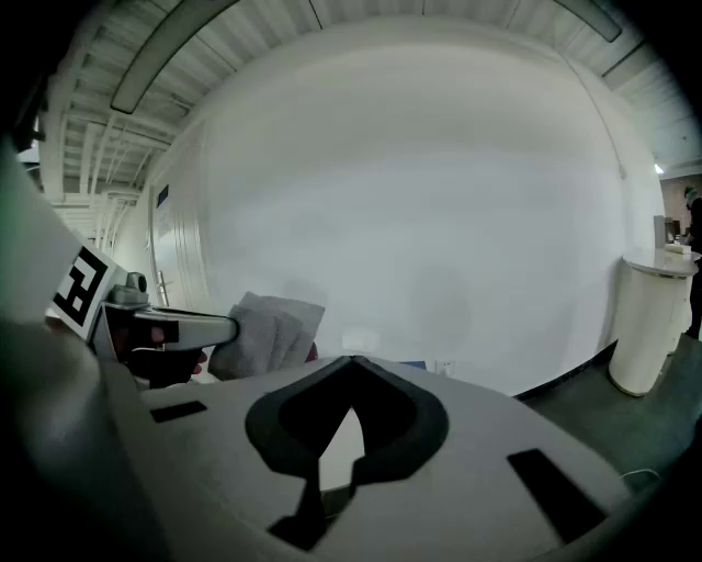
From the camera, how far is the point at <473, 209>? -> About 50.8cm
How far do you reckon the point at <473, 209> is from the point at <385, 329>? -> About 58.0cm
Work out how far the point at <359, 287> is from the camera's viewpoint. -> About 65.2cm
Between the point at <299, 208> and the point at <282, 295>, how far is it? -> About 40.6cm
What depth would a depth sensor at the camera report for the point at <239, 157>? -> About 70.5cm
